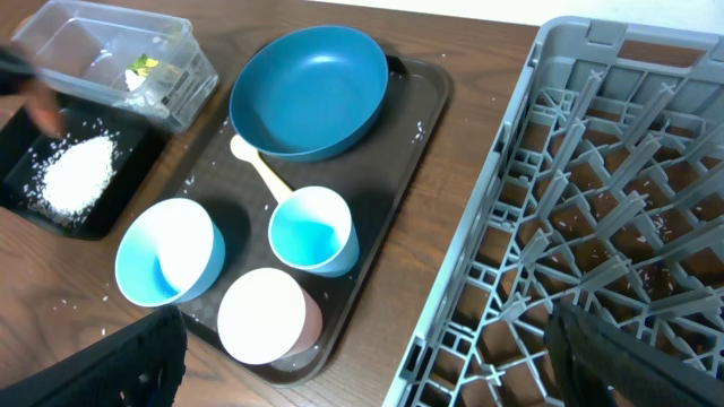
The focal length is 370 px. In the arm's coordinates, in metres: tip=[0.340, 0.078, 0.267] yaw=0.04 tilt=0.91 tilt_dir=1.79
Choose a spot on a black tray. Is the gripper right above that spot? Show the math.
Black tray: pixel (368, 174)
Spot straight below the gripper: (420, 367)
Error right in the image ≈ -0.053 m
Error up in the image ≈ 0.211 m
Image right, in the arm's axes = (cos(yaw), sin(yaw)) = (cos(0.04), sin(0.04)) = (0.999, 0.040)
Image up, in the arm's axes = (-sin(yaw), cos(yaw)) = (-0.040, 0.999)
Move = error right × image right + error up × image up = -0.053 × (0.999, 0.040) + 0.211 × (-0.040, 0.999) = (-0.061, 0.209) m
Goal = tip + move = (0.340, 0.078) + (-0.061, 0.209) = (0.279, 0.287) m
Length of the move = √((-0.061)² + 0.209²) = 0.218 m
Lined up (within 0.02 m)? 0.218 ≥ 0.02, so no
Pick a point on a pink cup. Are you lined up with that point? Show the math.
Pink cup: pixel (269, 314)
Spot straight below the gripper: (420, 367)
Error right in the image ≈ -0.120 m
Error up in the image ≈ 0.041 m
Image right, in the arm's axes = (cos(yaw), sin(yaw)) = (cos(0.04), sin(0.04)) = (0.999, 0.040)
Image up, in the arm's axes = (-sin(yaw), cos(yaw)) = (-0.040, 0.999)
Move = error right × image right + error up × image up = -0.120 × (0.999, 0.040) + 0.041 × (-0.040, 0.999) = (-0.122, 0.036) m
Goal = tip + move = (0.340, 0.078) + (-0.122, 0.036) = (0.218, 0.114) m
Length of the move = √((-0.122)² + 0.036²) = 0.127 m
Lined up (within 0.02 m)? 0.127 ≥ 0.02, so no
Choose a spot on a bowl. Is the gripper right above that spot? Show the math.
Bowl: pixel (172, 250)
Spot straight below the gripper: (420, 367)
Error right in the image ≈ -0.297 m
Error up in the image ≈ 0.135 m
Image right, in the arm's axes = (cos(yaw), sin(yaw)) = (cos(0.04), sin(0.04)) = (0.999, 0.040)
Image up, in the arm's axes = (-sin(yaw), cos(yaw)) = (-0.040, 0.999)
Move = error right × image right + error up × image up = -0.297 × (0.999, 0.040) + 0.135 × (-0.040, 0.999) = (-0.302, 0.123) m
Goal = tip + move = (0.340, 0.078) + (-0.302, 0.123) = (0.038, 0.201) m
Length of the move = √((-0.302)² + 0.123²) = 0.326 m
Lined up (within 0.02 m)? 0.326 ≥ 0.02, so no
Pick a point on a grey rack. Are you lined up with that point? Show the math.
Grey rack: pixel (596, 196)
Spot straight below the gripper: (420, 367)
Error right in the image ≈ 0.175 m
Error up in the image ≈ 0.153 m
Image right, in the arm's axes = (cos(yaw), sin(yaw)) = (cos(0.04), sin(0.04)) = (0.999, 0.040)
Image up, in the arm's axes = (-sin(yaw), cos(yaw)) = (-0.040, 0.999)
Move = error right × image right + error up × image up = 0.175 × (0.999, 0.040) + 0.153 × (-0.040, 0.999) = (0.169, 0.160) m
Goal = tip + move = (0.340, 0.078) + (0.169, 0.160) = (0.509, 0.238) m
Length of the move = √(0.169² + 0.160²) = 0.233 m
Lined up (within 0.02 m)? 0.233 ≥ 0.02, so no
